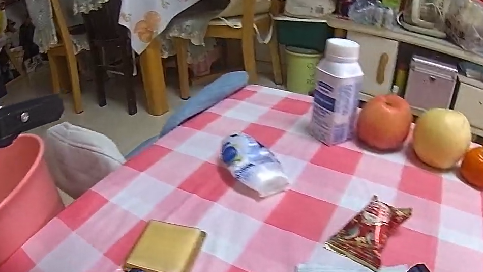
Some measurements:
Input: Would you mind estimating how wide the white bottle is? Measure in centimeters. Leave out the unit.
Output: 5.6
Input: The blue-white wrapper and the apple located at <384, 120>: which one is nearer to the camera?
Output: blue-white wrapper
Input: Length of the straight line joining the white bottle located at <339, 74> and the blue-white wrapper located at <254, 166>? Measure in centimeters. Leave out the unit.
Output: 15.0
